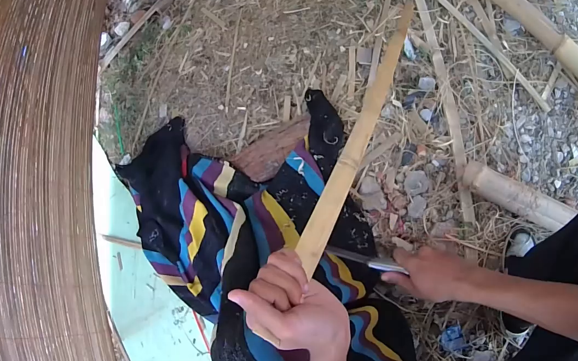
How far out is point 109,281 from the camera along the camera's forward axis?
116.8 centimetres

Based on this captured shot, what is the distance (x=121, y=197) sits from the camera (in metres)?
1.20

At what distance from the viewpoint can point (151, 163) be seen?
3.515 feet

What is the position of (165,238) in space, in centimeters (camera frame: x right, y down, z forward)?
(-39.9, 19.6, 103.4)

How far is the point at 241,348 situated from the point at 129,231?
0.95 m

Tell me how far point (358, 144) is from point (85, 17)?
149.0 centimetres

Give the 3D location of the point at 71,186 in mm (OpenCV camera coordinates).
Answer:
(-838, 51, 1103)

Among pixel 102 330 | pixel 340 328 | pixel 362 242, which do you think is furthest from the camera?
pixel 102 330

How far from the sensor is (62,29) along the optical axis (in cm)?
108.1

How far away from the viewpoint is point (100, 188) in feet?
4.03

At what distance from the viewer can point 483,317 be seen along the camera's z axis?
2.175 ft

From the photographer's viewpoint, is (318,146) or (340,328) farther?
(318,146)

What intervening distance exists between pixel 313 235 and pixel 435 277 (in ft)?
0.64

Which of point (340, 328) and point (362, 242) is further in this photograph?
point (362, 242)

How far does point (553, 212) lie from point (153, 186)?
3.707 ft

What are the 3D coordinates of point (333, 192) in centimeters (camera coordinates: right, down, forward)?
(5.0, 1.4, 38.3)

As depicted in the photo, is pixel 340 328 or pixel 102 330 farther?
pixel 102 330

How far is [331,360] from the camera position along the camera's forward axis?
283 mm

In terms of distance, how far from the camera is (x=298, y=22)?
101.0 cm

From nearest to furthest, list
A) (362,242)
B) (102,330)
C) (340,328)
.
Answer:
(340,328)
(362,242)
(102,330)

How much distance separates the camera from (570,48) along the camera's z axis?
1.903ft

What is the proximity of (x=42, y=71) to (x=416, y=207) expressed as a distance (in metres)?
1.38

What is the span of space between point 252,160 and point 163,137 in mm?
380
